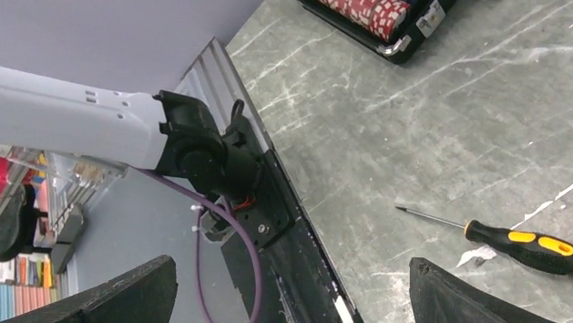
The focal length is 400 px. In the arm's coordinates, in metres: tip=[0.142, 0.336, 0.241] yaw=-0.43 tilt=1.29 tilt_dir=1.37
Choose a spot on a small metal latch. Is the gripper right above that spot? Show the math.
Small metal latch: pixel (428, 22)
Spot straight below the gripper: (474, 314)
Offset right in the image ≈ 0.005 m (measured parallel to the ground, though from here the point appears left of the landing spot)
Offset up in the image ≈ 0.273 m
Image right, in the arm's axes = (cos(yaw), sin(yaw)) = (cos(-0.43), sin(-0.43)) = (0.909, -0.417)
Image up, in the arm's axes = (-sin(yaw), cos(yaw)) = (0.417, 0.909)
Move = offset right × image right + offset up × image up = 0.005 × (0.909, -0.417) + 0.273 × (0.417, 0.909) = (0.118, 0.246) m
New position = tip + move = (0.142, 0.336) + (0.118, 0.246) = (0.260, 0.582) m
Distance to move = √(0.118² + 0.246²) = 0.273 m
Lined up (within 0.02 m)? 0.273 ≥ 0.02, so no
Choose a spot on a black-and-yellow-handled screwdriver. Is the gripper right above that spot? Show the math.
Black-and-yellow-handled screwdriver: pixel (547, 253)
Spot straight below the gripper: (474, 314)
Offset right in the image ≈ 0.062 m
Offset up in the image ≈ 0.036 m
Image right, in the arm's axes = (cos(yaw), sin(yaw)) = (cos(-0.43), sin(-0.43)) = (0.909, -0.417)
Image up, in the arm's axes = (-sin(yaw), cos(yaw)) = (0.417, 0.909)
Move = offset right × image right + offset up × image up = 0.062 × (0.909, -0.417) + 0.036 × (0.417, 0.909) = (0.071, 0.007) m
New position = tip + move = (0.142, 0.336) + (0.071, 0.007) = (0.213, 0.343) m
Distance to move = √(0.071² + 0.007²) = 0.071 m
Lined up (within 0.02 m)? 0.071 ≥ 0.02, so no
